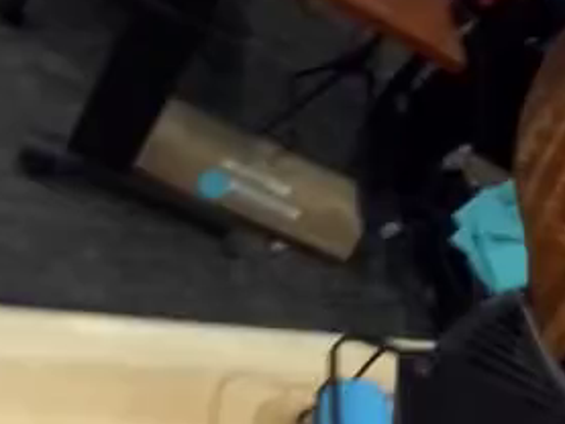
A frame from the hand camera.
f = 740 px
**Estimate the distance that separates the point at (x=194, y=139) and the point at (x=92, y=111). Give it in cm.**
About 33.4 centimeters apart.

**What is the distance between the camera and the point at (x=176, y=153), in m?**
Depth: 1.892 meters.

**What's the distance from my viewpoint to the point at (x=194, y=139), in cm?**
Roughly 195.2 centimeters from the viewpoint.

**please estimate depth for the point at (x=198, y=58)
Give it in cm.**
I'd say 244.3 centimeters.

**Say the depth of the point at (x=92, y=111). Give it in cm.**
Somewhere near 167.2 centimeters.

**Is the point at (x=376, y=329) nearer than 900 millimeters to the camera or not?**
No.

